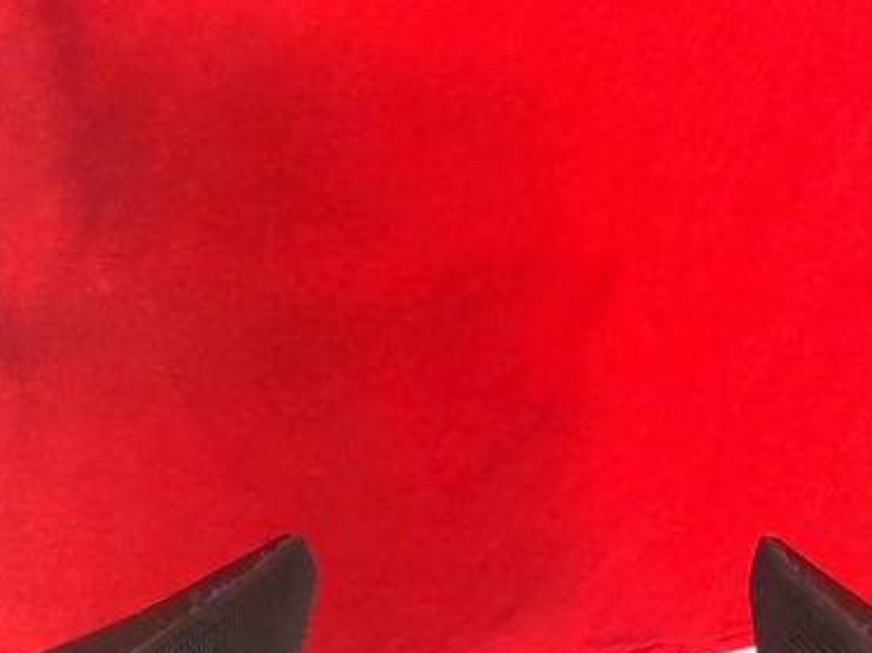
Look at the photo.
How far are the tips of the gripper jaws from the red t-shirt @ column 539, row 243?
9.5 centimetres, roughly.
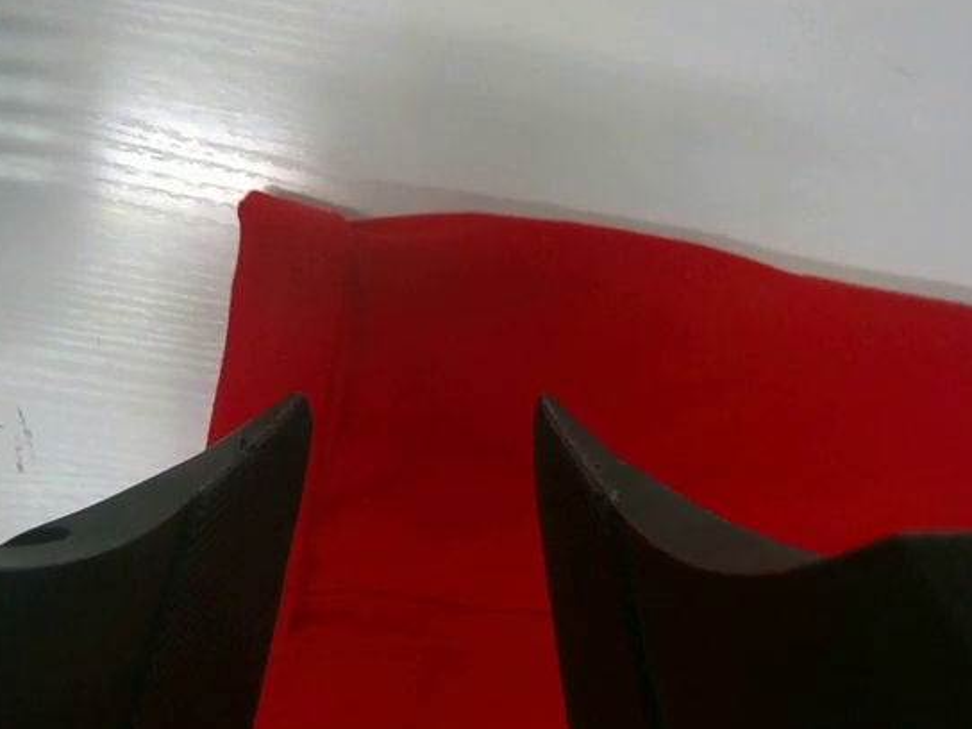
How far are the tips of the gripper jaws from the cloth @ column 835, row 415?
17.3 centimetres, roughly.
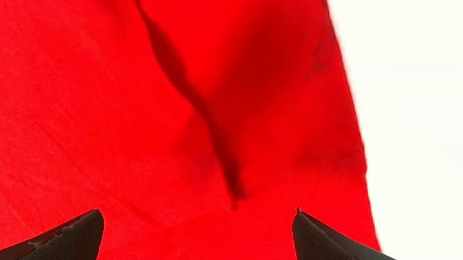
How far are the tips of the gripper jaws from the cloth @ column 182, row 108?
6.7 centimetres, roughly.
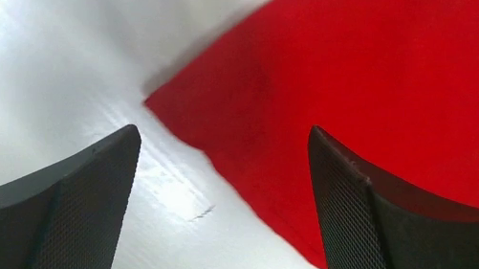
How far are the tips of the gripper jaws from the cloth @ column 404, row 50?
12.6 centimetres, roughly.
